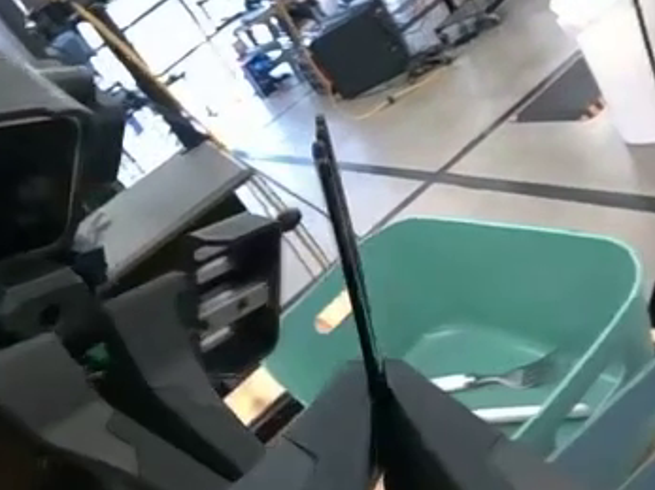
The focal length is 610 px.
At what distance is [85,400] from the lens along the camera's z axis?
137 mm

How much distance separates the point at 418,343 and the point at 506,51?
11.105 ft

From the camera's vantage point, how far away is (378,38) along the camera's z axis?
427.4cm

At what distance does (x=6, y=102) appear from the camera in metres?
0.140

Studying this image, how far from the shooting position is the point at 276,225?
8.58 inches

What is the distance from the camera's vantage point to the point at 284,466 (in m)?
0.066

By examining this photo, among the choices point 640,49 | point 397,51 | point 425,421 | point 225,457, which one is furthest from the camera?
point 397,51

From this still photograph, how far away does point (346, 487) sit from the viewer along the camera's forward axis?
0.062m

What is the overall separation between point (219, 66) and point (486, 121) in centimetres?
268.2

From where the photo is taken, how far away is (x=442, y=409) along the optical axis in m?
0.083

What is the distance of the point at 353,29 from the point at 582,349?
163.48 inches

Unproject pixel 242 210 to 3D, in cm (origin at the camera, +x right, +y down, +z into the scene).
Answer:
(-13.1, -5.3, 94.7)

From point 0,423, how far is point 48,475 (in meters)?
0.019

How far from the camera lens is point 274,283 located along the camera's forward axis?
22.5 cm

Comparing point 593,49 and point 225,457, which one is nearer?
point 225,457

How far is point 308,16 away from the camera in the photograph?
15.625 feet

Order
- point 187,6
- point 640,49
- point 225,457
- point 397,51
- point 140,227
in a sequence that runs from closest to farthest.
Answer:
point 225,457
point 140,227
point 640,49
point 397,51
point 187,6

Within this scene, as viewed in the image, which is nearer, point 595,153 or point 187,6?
point 595,153

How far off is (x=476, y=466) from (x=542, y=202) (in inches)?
89.29

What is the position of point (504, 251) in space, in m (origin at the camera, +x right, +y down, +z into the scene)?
(0.131, 0.005, 0.455)

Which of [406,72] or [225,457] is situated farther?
[406,72]

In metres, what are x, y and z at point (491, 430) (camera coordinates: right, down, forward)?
(0.021, 0.023, 0.076)

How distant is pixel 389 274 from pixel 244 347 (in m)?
0.335
